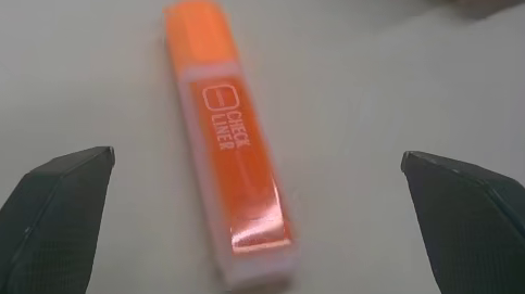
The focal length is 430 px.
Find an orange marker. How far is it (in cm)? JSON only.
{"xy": [247, 215], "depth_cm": 13.0}
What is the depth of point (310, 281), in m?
0.127
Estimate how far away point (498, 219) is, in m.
0.068
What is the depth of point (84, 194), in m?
0.083
